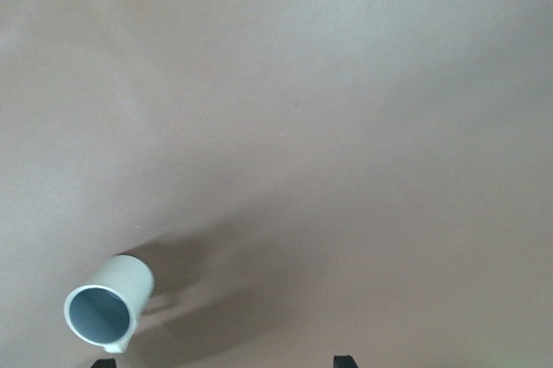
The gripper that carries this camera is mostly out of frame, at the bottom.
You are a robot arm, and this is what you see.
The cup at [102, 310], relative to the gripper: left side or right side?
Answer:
left
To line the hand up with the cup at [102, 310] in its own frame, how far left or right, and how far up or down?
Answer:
left 17.0 cm and down 7.3 cm
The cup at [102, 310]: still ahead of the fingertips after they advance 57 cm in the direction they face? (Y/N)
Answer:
N
